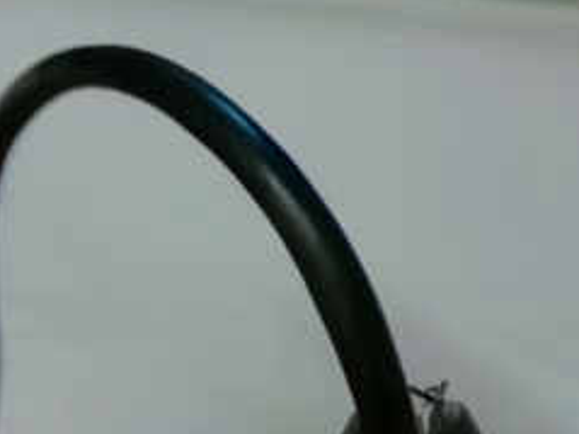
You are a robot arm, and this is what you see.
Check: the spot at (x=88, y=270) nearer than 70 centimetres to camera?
yes

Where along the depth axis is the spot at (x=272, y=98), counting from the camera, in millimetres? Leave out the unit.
448

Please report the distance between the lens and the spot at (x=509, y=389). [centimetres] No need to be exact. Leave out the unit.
55

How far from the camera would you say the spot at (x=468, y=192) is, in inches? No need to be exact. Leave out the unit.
18

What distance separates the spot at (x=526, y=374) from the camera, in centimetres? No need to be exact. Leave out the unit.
54

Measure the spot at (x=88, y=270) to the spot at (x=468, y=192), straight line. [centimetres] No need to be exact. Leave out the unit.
24

